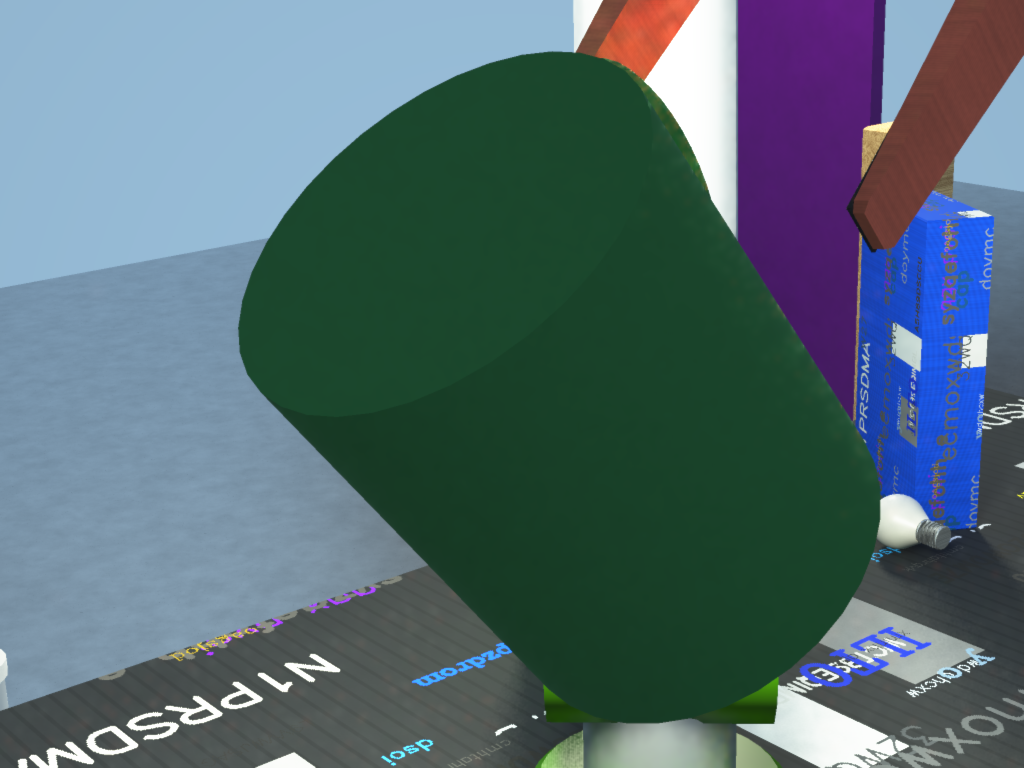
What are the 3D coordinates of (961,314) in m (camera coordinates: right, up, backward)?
(0.249, 0.038, -0.950)

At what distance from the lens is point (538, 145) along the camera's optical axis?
0.255 metres

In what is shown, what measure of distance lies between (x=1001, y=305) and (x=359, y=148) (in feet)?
15.527

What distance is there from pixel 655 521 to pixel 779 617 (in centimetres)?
3.4

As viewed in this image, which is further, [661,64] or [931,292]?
[931,292]

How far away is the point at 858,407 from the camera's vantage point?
1.049m

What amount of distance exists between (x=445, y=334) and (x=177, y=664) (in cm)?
65.4

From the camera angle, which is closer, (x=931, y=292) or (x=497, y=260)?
(x=497, y=260)

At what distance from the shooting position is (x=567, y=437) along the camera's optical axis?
23.9 centimetres

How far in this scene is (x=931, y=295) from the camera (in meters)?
0.943

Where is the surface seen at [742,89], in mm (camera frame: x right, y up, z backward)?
(433, 554, -3224)

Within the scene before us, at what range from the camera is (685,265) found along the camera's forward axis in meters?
0.243

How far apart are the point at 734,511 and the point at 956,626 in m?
0.649

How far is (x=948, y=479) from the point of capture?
3.210 feet

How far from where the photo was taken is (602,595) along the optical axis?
0.858 feet

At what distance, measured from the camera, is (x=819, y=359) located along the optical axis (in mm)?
3217

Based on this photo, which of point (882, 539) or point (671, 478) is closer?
point (671, 478)
